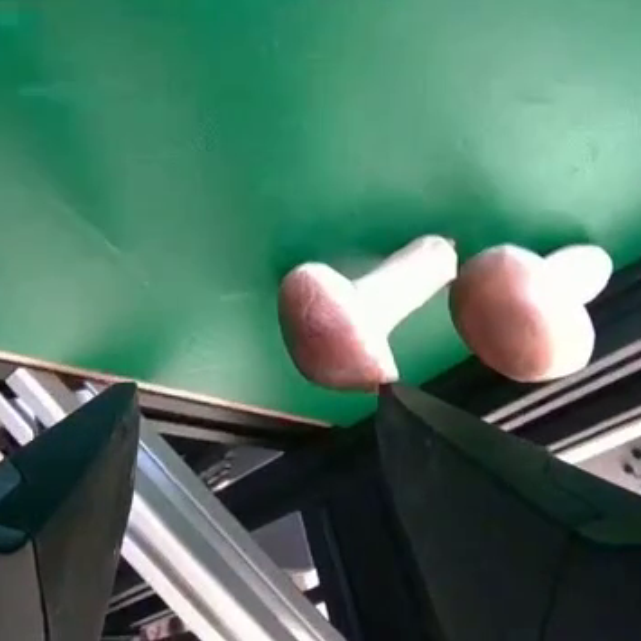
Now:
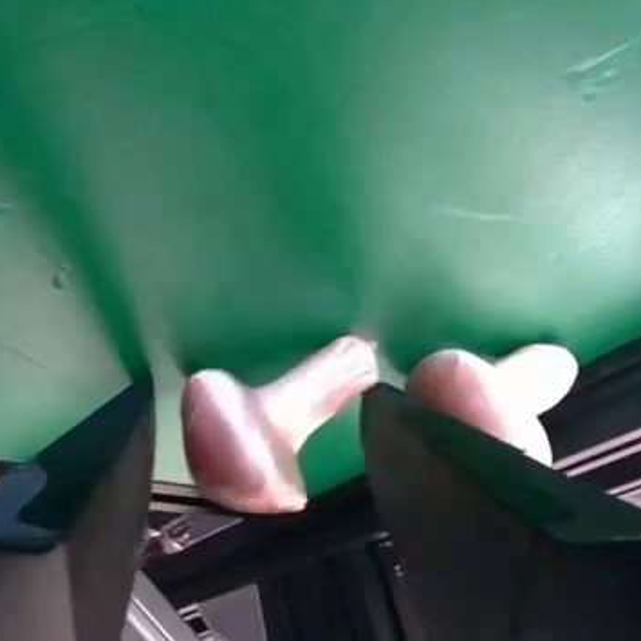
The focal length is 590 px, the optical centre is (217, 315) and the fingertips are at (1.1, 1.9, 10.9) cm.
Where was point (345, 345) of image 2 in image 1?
[431, 243]
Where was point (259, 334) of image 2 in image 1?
[334, 235]
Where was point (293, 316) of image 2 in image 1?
[366, 215]
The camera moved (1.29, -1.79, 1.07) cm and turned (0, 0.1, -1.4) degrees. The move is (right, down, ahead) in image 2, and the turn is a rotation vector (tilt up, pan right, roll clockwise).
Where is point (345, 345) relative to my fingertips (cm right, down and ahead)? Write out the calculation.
In image 1: (431, 243)
Lens distortion: small
With the camera's turn undone = (431, 243) rotated by (0, -0.1, 1.4) degrees = (432, 248)
Parallax in y = 248 - 345 = -97 px
Pixels from centre = 248 - 315 = -67 px
Depth = (focal length * move down - pixels from centre * move ahead) / parallax = (590 * (-1.79) - (-67) * 1.07) / (-97) = (-1056.1 - (-71.69)) / (-97) = -984.41 / (-97) = 10.1 cm
Right of the camera = (x - centre x) * depth / focal length = (345 - 217) * 10.1 / 590 = 2.2 cm
Down from the camera = (y - centre y) * depth / focal length = (345 - 315) * 10.1 / 590 = 0.5 cm
Offset = (right, down, depth) - fingertips = (2.2, 0.5, 10.1) - (1.1, 1.9, 10.9) = (1.1, -1.4, -0.8) cm
Between the fingers? maybe
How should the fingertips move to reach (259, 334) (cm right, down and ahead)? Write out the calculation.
In image 1: (334, 235)
Lens distortion: small
With the camera's turn undone = (334, 235) rotated by (0, -0.1, 1.4) degrees = (335, 238)
Parallax in y = 238 - 334 = -96 px
Pixels from centre = 238 - 315 = -77 px
Depth = (focal length * move down - pixels from centre * move ahead) / parallax = (590 * (-1.79) - (-77) * 1.07) / (-96) = (-1056.1 - (-82.39)) / (-96) = -973.71 / (-96) = 10.1 cm
Right of the camera = (x - centre x) * depth / focal length = (259 - 217) * 10.1 / 590 = 0.7 cm
Down from the camera = (y - centre y) * depth / focal length = (334 - 315) * 10.1 / 590 = 0.3 cm
Offset = (right, down, depth) - fingertips = (0.7, 0.3, 10.1) - (1.1, 1.9, 10.9) = (-0.4, -1.6, -0.8) cm
Between the fingers? maybe
